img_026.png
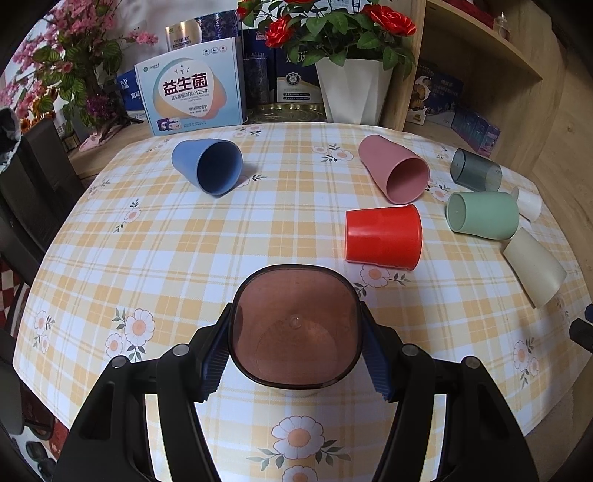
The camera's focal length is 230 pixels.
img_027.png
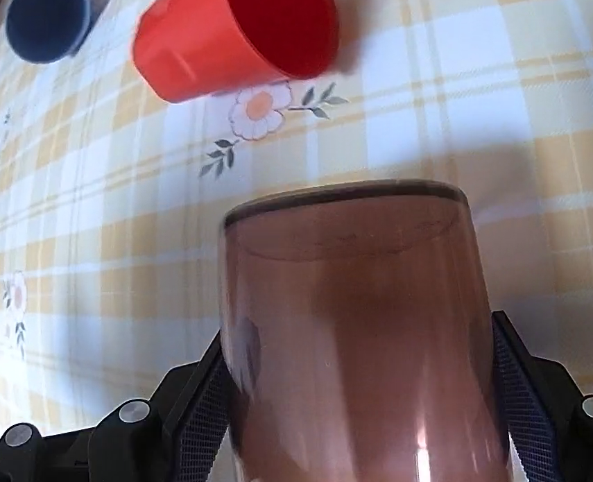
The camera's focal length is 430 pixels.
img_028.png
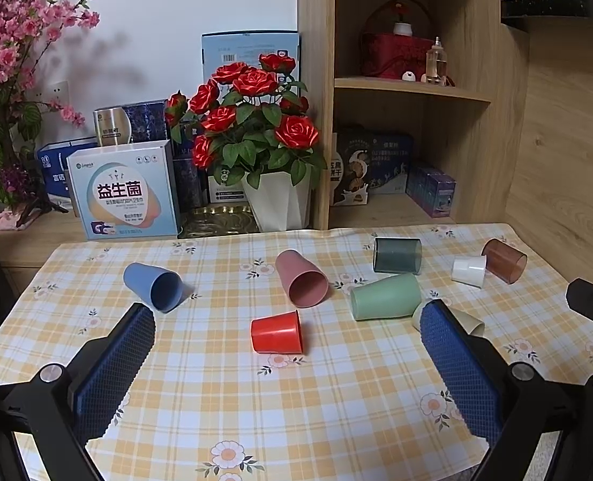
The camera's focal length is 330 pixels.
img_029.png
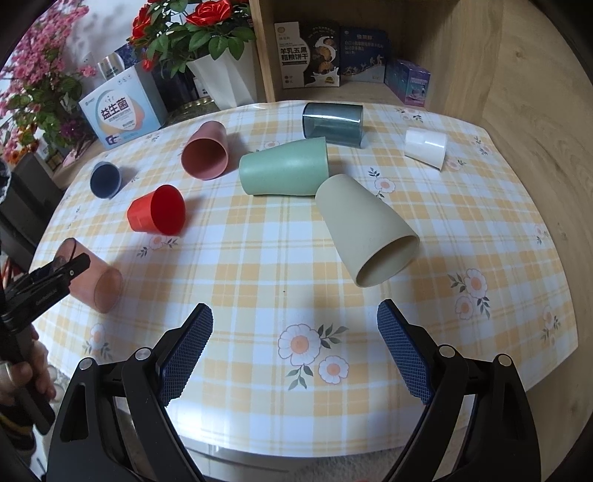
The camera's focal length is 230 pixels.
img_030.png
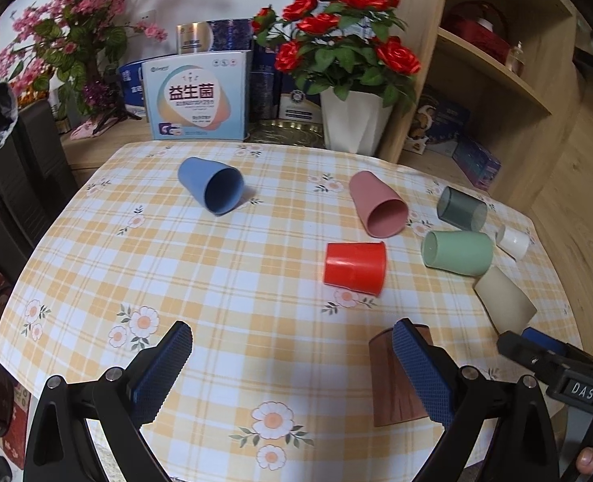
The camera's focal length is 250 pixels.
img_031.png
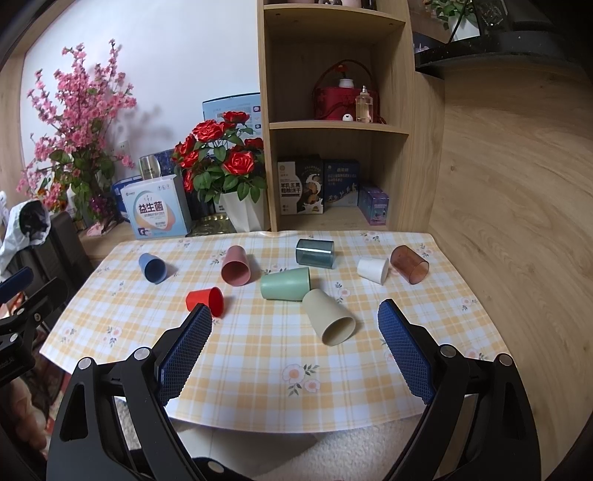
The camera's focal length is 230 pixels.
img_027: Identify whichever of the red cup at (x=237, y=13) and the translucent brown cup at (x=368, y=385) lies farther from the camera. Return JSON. {"result": "red cup"}
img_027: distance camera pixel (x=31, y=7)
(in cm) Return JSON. {"result_cm": 24.6}
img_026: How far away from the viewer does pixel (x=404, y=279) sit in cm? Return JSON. {"result_cm": 20.8}
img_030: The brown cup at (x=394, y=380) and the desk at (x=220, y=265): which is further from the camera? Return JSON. {"result": "desk"}
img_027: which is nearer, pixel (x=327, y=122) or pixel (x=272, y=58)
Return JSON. {"result": "pixel (x=272, y=58)"}
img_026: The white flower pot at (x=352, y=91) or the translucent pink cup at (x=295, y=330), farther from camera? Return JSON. {"result": "white flower pot"}
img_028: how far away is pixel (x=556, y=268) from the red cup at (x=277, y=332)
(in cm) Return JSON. {"result_cm": 66.8}
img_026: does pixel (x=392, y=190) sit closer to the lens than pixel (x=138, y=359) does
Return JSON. {"result": false}
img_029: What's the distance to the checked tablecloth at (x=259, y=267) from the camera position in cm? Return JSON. {"result_cm": 23.5}
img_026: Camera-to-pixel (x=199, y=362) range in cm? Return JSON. {"result_cm": 6.8}
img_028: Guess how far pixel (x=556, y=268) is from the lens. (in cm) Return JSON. {"result_cm": 60.3}
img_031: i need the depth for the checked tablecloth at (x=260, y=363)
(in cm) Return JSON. {"result_cm": 35.9}
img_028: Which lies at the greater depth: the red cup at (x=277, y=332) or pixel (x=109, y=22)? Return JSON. {"result": "pixel (x=109, y=22)"}
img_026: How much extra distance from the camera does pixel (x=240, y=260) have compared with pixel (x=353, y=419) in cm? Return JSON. {"result_cm": 8.8}
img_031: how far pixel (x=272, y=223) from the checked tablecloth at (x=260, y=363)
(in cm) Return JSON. {"result_cm": 43.4}
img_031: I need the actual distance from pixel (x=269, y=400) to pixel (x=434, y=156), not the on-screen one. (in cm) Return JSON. {"result_cm": 74.7}
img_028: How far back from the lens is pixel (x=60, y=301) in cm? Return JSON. {"result_cm": 50.4}
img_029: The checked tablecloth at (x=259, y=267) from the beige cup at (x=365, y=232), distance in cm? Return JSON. {"result_cm": 11.4}
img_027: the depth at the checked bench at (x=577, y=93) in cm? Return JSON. {"result_cm": 10.7}
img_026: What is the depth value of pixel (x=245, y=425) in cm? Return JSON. {"result_cm": 12.8}
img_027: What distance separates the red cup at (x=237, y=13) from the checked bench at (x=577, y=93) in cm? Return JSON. {"result_cm": 10.9}
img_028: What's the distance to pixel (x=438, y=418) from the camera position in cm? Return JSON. {"result_cm": 35.0}
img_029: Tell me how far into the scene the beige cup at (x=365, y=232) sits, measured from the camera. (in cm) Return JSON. {"result_cm": 17.5}
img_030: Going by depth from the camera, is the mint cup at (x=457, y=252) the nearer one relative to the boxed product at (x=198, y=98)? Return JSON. {"result": true}
